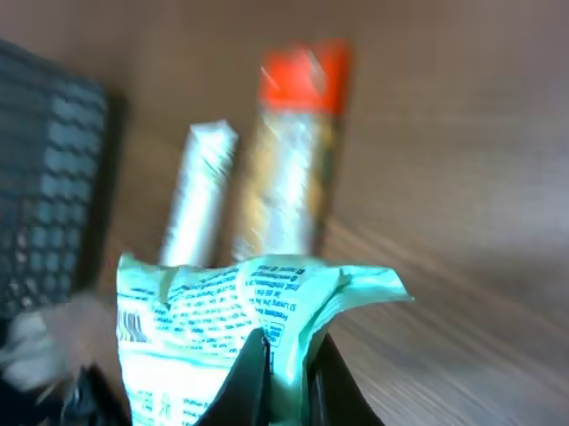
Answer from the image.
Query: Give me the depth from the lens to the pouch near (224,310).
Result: approx. 0.099 meters
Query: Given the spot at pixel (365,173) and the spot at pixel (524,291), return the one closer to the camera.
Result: the spot at pixel (524,291)
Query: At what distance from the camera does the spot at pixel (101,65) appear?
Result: approx. 0.669 meters
